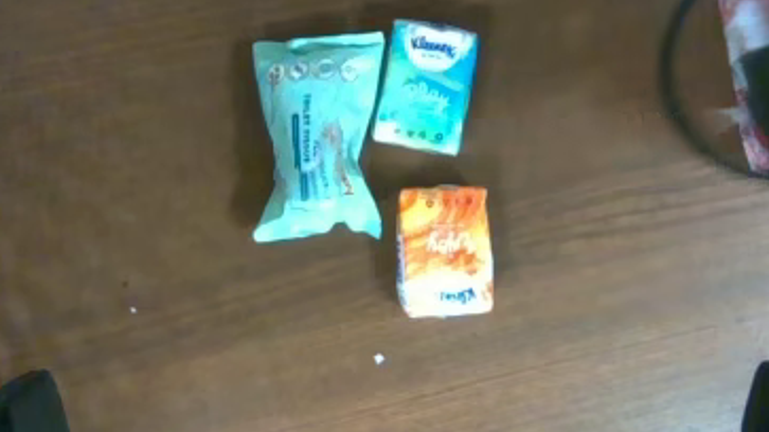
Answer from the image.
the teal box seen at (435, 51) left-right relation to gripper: right
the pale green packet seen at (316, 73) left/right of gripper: left
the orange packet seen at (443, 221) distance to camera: 40.6 centimeters
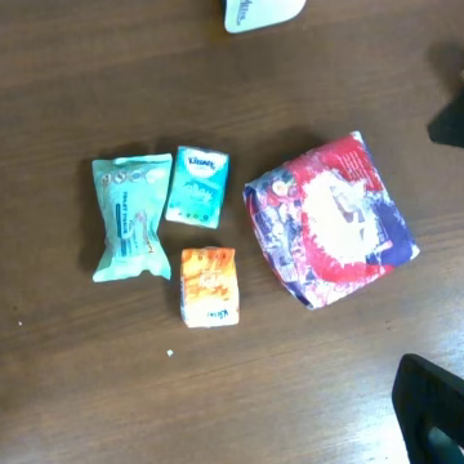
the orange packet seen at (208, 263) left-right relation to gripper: right
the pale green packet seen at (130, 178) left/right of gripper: left
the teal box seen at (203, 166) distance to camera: 41.3 centimeters
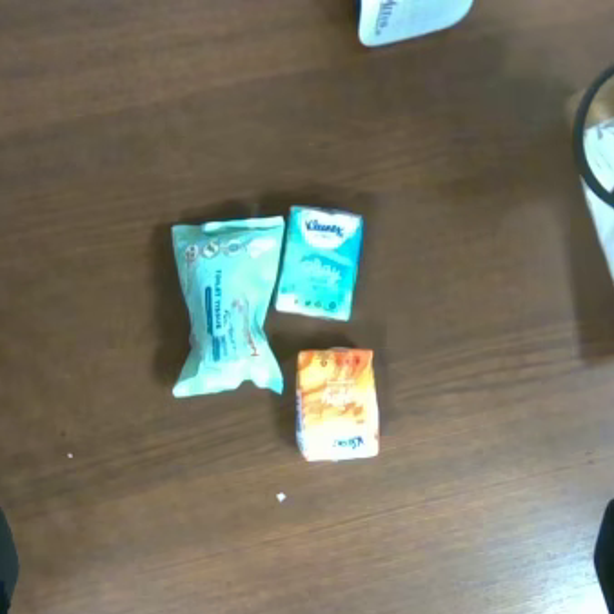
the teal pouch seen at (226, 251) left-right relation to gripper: left
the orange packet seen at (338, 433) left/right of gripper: right
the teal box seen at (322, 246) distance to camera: 41.0 centimeters
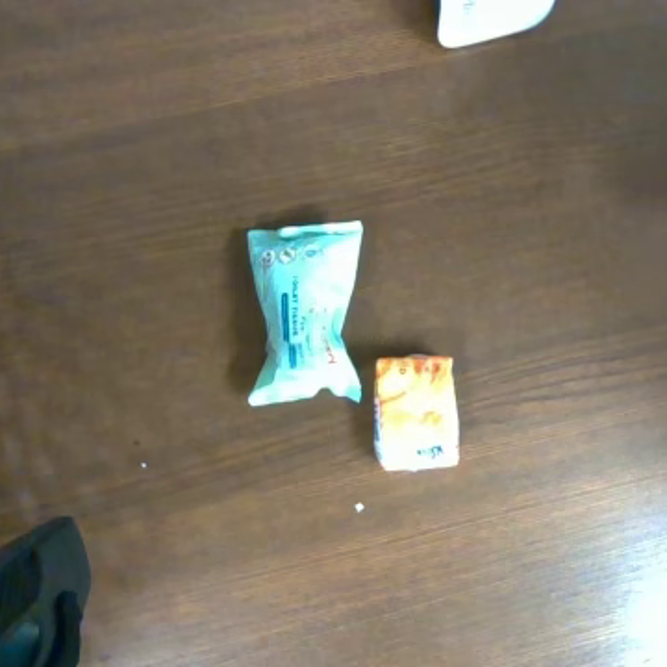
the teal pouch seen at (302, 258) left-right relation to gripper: left
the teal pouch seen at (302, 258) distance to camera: 39.4 centimeters
